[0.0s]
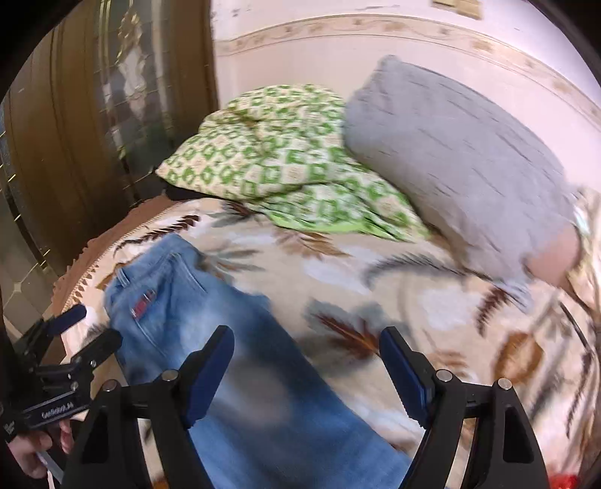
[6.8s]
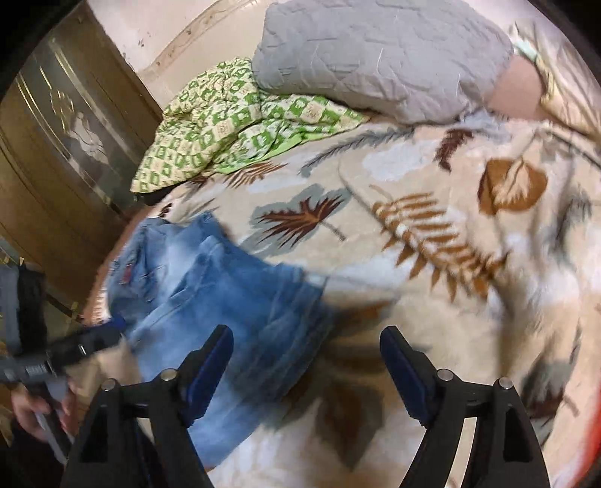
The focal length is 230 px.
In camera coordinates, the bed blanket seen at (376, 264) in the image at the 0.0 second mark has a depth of 38.9 centimeters.
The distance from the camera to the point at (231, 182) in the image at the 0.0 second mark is 48.1 centimeters.
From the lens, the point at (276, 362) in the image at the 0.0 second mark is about 22.4 centimeters away.
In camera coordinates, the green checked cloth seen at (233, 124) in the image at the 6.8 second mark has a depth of 42.1 centimeters.
